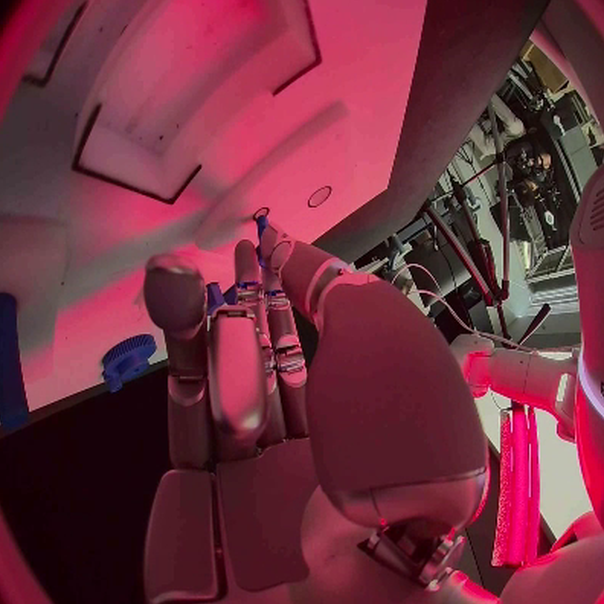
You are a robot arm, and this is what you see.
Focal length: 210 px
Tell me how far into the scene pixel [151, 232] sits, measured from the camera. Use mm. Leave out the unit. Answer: 95
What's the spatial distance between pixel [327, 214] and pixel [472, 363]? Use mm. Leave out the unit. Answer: 444
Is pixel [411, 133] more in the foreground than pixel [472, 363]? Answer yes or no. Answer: yes
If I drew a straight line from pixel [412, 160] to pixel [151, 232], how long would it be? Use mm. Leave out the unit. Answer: 265
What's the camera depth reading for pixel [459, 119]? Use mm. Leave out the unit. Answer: 155
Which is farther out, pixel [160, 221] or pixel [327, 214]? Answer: pixel [327, 214]
